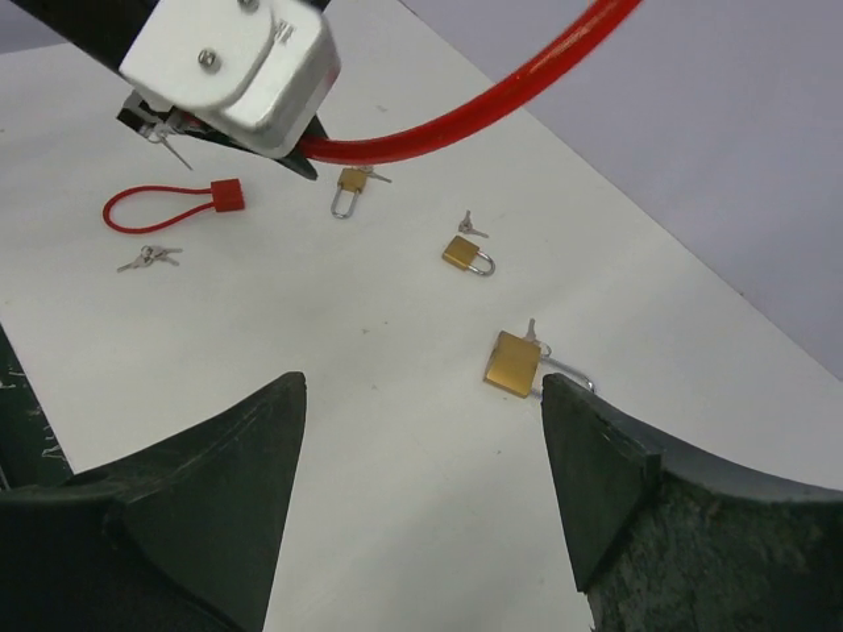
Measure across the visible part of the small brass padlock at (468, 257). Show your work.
Actual size ≈ 5.8 cm
Endpoints: (448, 246), (493, 271)
Size in the image = √((493 − 448)² + (271 − 246)²) = 51 px
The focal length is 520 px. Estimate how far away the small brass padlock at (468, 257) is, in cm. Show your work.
Distance = focal length × actual size ÷ size in the image = 520 × 5.8 ÷ 51 = 59.1 cm
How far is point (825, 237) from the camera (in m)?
0.542
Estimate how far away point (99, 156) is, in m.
0.571
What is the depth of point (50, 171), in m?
0.547
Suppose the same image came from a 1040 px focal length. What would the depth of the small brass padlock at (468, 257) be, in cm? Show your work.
Distance = focal length × actual size ÷ size in the image = 1040 × 5.8 ÷ 51 = 118.3 cm
